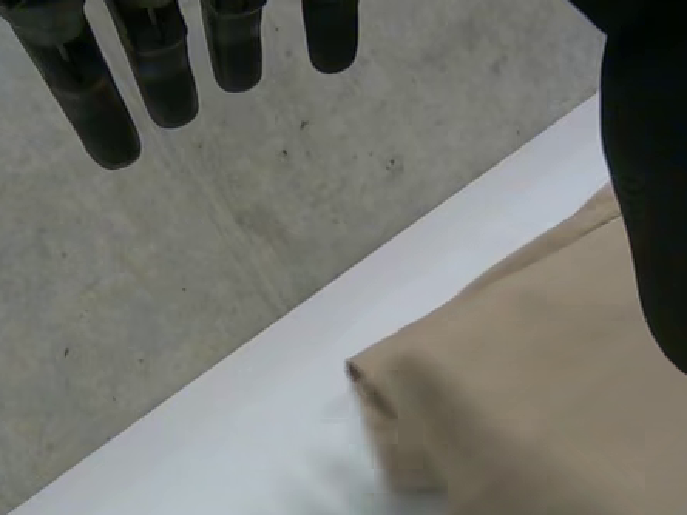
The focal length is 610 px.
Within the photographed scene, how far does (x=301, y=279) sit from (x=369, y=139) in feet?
0.61

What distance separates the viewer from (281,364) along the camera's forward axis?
0.53m

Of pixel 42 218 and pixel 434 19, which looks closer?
pixel 42 218

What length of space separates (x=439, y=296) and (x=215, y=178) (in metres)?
0.31

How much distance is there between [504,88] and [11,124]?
57.9 centimetres

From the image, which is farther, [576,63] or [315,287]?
[576,63]

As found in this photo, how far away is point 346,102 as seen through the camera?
0.72 m

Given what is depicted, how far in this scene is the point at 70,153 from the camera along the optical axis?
605 millimetres

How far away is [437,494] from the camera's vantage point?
257mm

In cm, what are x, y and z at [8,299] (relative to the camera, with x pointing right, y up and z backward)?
(-32.3, -4.1, -58.2)

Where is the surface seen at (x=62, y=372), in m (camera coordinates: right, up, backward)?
(-0.281, -0.115, -0.600)

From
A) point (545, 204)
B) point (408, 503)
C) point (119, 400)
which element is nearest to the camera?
point (408, 503)

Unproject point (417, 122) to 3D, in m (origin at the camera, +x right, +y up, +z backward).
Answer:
(0.091, 0.165, -0.758)

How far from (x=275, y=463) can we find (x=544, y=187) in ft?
1.24

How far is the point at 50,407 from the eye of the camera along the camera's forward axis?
595 millimetres

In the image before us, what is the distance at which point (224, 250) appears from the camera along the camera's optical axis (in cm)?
66.5

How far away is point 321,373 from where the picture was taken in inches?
17.86

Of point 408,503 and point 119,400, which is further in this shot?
point 119,400

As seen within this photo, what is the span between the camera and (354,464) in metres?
0.31

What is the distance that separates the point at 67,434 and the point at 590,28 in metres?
0.85

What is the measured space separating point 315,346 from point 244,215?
0.699 ft

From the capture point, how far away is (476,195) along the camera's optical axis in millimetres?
707

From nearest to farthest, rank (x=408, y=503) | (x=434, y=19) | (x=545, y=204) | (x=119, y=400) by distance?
(x=408, y=503) < (x=545, y=204) < (x=119, y=400) < (x=434, y=19)
